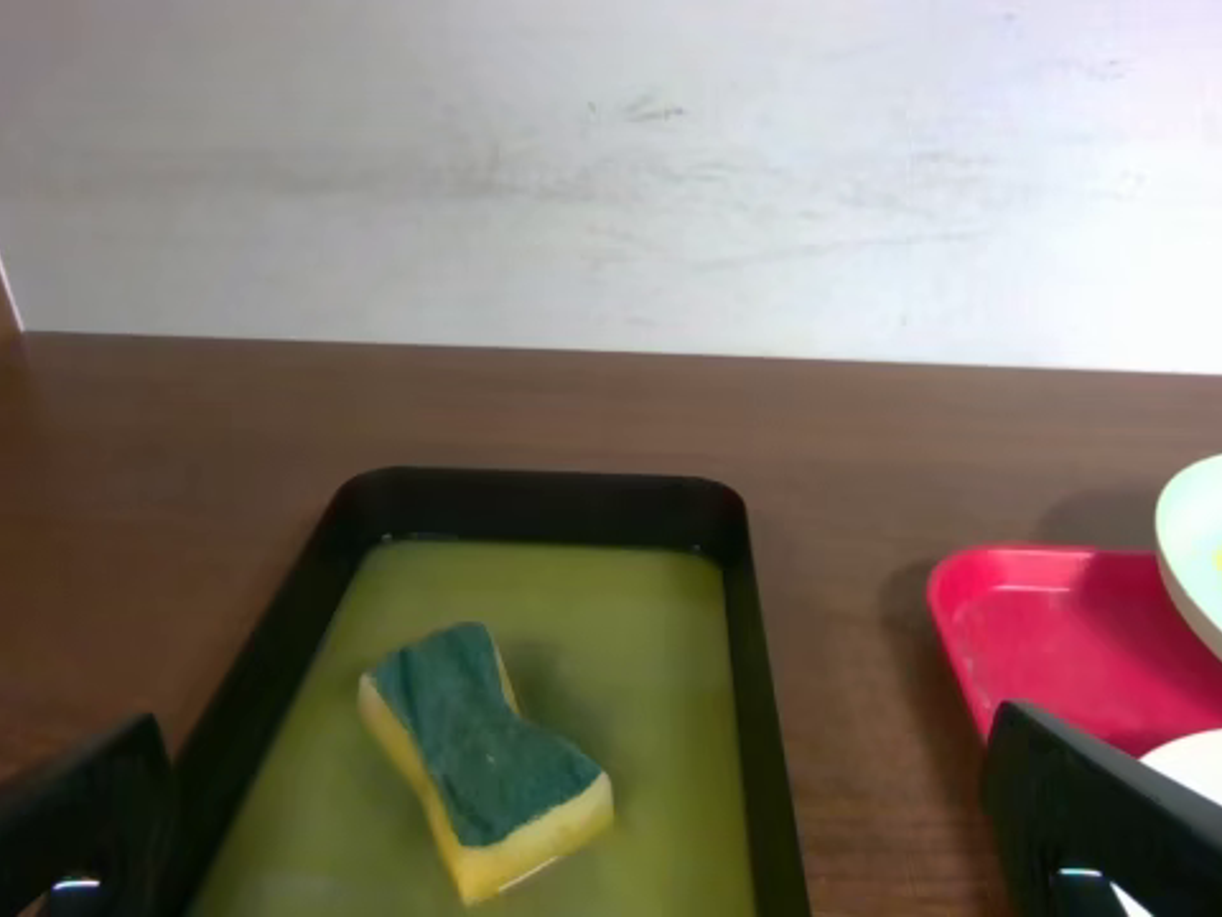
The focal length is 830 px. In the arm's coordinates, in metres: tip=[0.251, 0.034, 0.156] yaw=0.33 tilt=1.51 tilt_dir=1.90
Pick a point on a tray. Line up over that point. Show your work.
Tray: at (1070, 638)
Spot straight below the gripper: below the image
Error right in the image: about 0.208 m
Error up in the image: about 0.200 m
Image right, in the arm's axes = (cos(yaw), sin(yaw)) = (cos(0.33), sin(0.33)) = (0.946, 0.324)
Image up, in the arm's axes = (-sin(yaw), cos(yaw)) = (-0.324, 0.946)
Move = error right * image right + error up * image up = 0.208 * (0.946, 0.324) + 0.200 * (-0.324, 0.946) = (0.132, 0.257) m
New position = tip + move = (0.251, 0.034) + (0.132, 0.257) = (0.383, 0.291) m
Distance to move = sqrt(0.132^2 + 0.257^2) = 0.289 m
Lined up to begin with (within 0.02 m)? 0.289 >= 0.02, so no
